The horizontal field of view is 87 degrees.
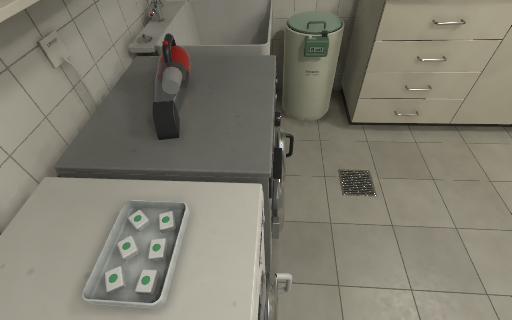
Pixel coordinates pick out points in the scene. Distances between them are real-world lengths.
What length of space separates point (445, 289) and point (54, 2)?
1858 mm

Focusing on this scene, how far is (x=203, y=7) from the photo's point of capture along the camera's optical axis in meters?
1.513

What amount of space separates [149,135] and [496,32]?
1.805 m

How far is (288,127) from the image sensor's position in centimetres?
204.2

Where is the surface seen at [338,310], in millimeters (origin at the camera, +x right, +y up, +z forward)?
(369, -673, 1202)

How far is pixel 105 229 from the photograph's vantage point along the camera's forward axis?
56.9 cm

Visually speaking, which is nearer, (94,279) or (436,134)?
(94,279)

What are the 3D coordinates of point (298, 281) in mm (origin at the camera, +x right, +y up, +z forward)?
(204, -584, 1292)

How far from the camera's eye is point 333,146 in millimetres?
1887

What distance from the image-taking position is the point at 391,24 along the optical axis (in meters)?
1.424

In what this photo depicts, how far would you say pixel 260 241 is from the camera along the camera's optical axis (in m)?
0.576

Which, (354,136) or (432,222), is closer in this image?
(432,222)

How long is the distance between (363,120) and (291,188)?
0.750m

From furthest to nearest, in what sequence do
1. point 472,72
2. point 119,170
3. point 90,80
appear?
1. point 472,72
2. point 90,80
3. point 119,170

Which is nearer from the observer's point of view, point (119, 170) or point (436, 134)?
point (119, 170)

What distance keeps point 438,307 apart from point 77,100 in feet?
5.450

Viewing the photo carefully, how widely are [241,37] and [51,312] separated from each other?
154.5 cm

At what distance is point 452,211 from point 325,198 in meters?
0.697

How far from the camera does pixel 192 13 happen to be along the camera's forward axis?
1538 millimetres

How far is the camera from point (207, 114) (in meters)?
0.818

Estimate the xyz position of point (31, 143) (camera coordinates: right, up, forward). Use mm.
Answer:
(-599, 44, 717)

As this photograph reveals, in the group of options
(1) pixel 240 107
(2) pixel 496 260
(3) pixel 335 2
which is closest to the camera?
(1) pixel 240 107

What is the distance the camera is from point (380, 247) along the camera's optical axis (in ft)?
4.549
